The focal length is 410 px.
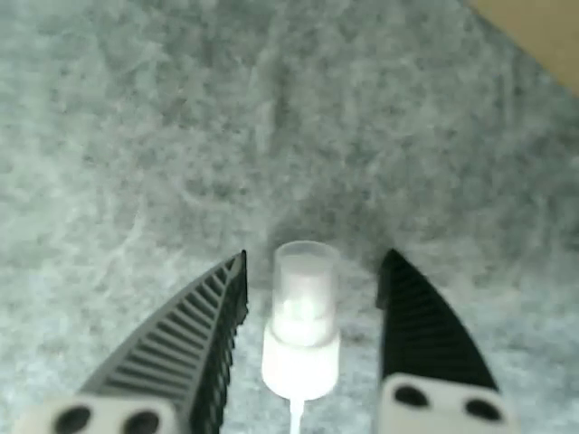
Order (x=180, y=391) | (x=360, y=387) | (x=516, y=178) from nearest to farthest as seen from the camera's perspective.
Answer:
(x=180, y=391) < (x=516, y=178) < (x=360, y=387)

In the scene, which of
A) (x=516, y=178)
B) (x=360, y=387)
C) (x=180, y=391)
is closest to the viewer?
(x=180, y=391)

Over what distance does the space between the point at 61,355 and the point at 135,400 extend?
0.251ft

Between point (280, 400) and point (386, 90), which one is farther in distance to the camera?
point (280, 400)

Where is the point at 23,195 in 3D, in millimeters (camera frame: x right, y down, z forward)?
(-73, -7, 112)

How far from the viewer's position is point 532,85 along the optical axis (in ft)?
0.31

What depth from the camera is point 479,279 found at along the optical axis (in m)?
0.12

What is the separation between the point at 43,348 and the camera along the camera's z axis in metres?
0.13

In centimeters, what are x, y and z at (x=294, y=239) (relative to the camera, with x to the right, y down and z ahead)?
(0.2, 0.5, 11.4)

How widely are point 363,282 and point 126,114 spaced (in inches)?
3.08

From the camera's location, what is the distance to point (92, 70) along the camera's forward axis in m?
0.10

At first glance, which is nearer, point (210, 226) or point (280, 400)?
point (210, 226)

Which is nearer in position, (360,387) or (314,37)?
(314,37)

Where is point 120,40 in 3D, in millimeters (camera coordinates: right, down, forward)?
(-39, -42, 96)

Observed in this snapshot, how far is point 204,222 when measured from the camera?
0.11m

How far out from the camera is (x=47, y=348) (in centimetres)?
13.2

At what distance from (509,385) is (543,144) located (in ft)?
0.26

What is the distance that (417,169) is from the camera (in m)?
0.10

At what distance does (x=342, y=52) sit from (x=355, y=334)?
0.264 ft

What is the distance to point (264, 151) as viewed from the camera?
105 millimetres

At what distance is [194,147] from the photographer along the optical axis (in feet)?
0.34

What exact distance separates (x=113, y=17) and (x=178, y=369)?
0.08 metres

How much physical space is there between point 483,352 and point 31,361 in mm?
145
